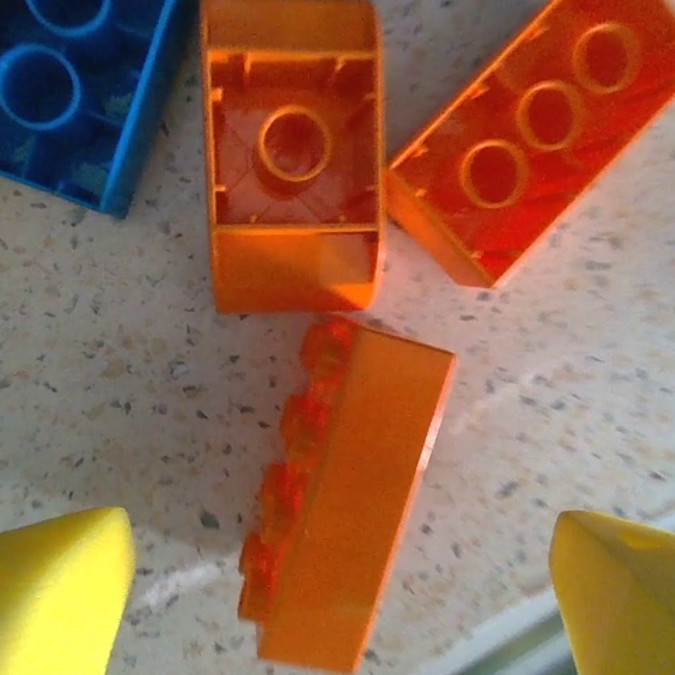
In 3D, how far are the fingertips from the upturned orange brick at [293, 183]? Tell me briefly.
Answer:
6.3 cm, roughly.
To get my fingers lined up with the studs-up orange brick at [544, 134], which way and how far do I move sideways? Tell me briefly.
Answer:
4.0 cm to the right.
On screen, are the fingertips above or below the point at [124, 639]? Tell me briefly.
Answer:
In the image, the fingertips are above the point at [124, 639].
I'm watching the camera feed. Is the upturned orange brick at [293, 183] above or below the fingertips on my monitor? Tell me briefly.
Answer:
In the frame, the upturned orange brick at [293, 183] is above the fingertips.
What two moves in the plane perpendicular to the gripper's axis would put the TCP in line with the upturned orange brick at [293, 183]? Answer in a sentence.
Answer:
The sideways and vertical offset from the gripper's axis to the upturned orange brick at [293, 183] is 0.9 cm to the left and 5.3 cm up.
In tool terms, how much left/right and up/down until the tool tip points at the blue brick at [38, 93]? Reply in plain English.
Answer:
5.7 cm to the left and 6.7 cm up in the end effector's frame.
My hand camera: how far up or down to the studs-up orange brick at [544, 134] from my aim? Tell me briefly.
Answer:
5.9 cm up in the tool frame.
